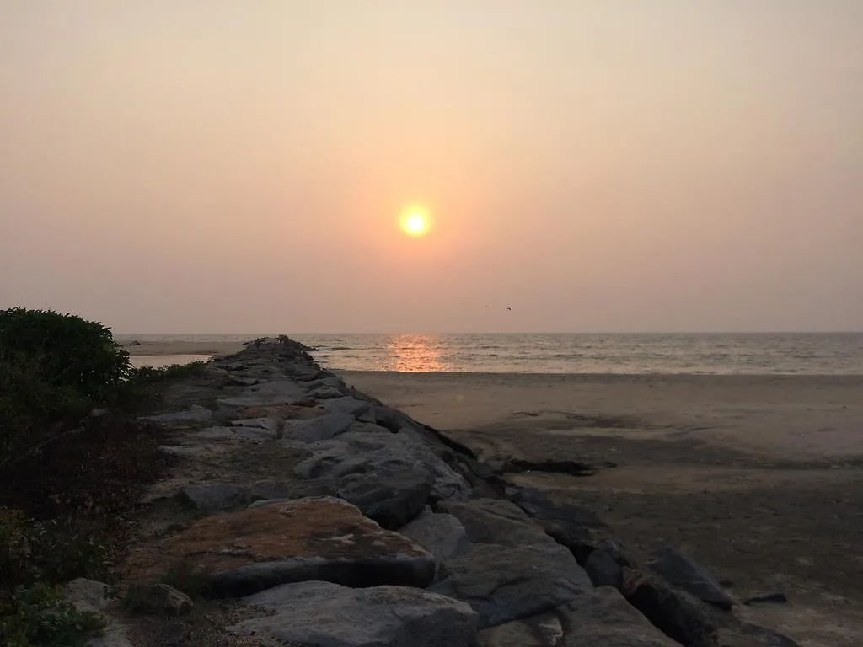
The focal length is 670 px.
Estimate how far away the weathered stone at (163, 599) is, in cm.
325.0
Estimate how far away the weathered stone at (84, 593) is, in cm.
336.1
